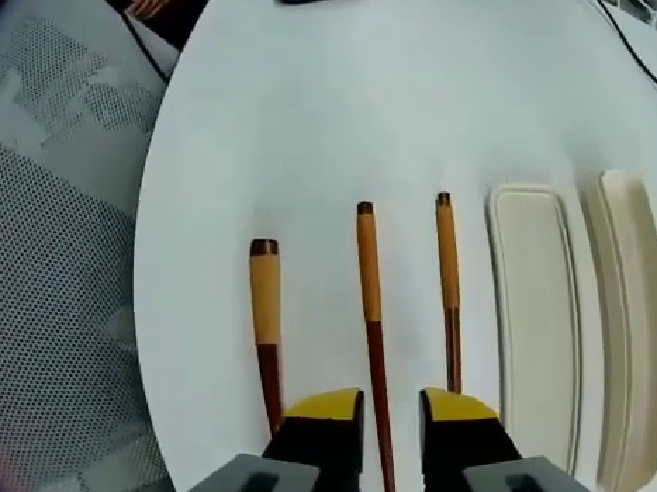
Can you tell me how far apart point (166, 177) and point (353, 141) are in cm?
13.6

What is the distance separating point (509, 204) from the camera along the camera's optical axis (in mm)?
150

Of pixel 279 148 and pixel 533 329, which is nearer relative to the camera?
pixel 533 329

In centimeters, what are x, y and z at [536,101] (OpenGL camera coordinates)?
(15.2, 11.5, -16.7)

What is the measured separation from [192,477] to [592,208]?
0.321 metres

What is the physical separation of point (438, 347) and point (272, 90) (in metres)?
0.202

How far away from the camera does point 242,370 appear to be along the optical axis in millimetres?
150

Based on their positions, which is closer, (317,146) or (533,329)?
(533,329)

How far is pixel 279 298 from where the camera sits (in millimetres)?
154

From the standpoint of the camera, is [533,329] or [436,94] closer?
[533,329]

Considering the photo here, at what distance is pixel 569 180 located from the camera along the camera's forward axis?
0.487ft

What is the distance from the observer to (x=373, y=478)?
12.4 centimetres

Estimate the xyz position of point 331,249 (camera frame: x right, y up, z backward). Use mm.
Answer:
(1, -2, -159)

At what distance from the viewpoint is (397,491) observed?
0.120 m

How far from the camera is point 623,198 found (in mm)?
125

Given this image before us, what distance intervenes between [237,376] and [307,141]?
0.144m

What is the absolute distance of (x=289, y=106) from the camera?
18.9cm
